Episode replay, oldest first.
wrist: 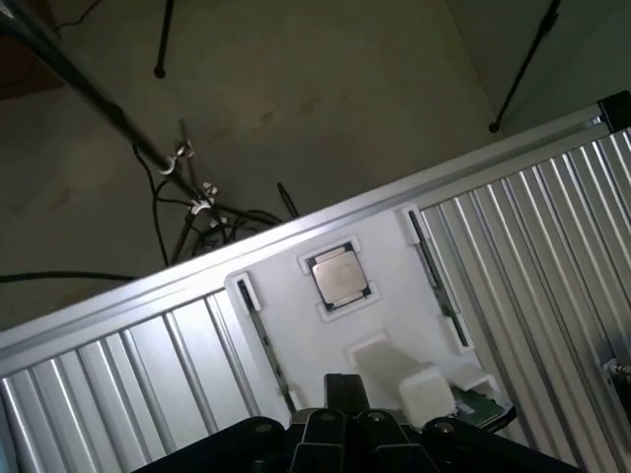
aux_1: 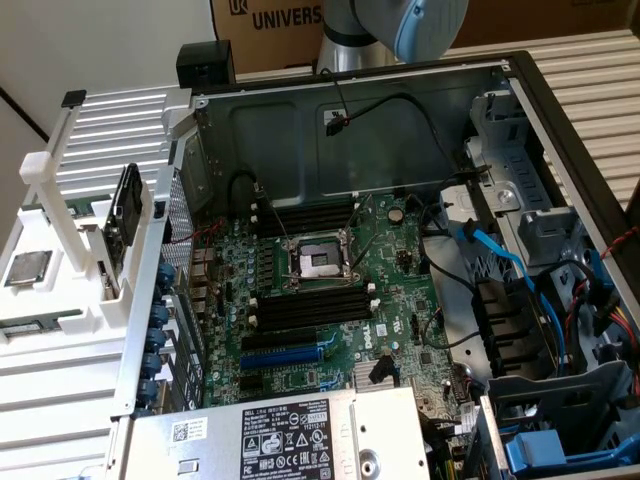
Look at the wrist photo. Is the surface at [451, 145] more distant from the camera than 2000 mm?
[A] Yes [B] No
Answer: [B]
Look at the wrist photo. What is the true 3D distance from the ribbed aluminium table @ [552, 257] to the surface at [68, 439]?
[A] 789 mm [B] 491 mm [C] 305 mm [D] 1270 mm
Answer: [B]
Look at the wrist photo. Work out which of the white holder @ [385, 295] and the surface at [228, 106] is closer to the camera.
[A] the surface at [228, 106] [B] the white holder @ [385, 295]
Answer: [B]
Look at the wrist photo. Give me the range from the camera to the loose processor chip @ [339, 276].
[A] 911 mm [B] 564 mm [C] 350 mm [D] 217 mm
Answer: [C]
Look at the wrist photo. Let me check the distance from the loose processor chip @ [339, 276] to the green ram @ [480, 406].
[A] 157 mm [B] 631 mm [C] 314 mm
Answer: [A]
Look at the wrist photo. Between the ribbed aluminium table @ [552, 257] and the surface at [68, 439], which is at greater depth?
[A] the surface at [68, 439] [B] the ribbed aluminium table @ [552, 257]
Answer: [B]
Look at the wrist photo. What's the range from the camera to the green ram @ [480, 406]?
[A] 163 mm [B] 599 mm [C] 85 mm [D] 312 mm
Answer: [D]
